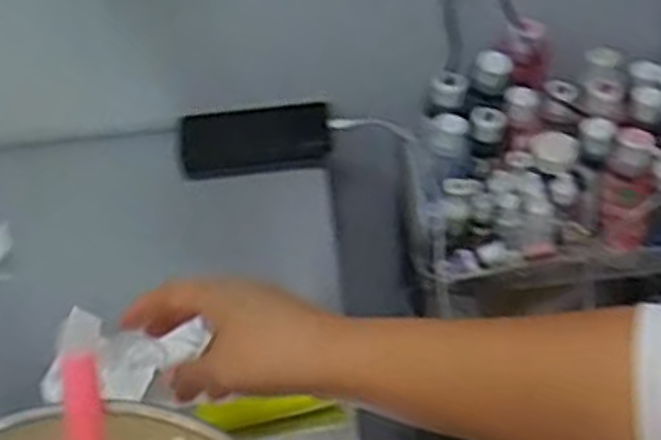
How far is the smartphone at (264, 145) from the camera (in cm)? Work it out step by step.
Edge pixels: (178, 149), (332, 133)
Real size across the line of sight: about 15.3 cm
Size in pixels = sqrt((332 - 178)^2 + (149 - 133)^2) = 155 px
Focal length: about 950 px
Distance from the camera = focal length * real size / size in pixels = 950 * 15.3 / 155 = 93.8 cm
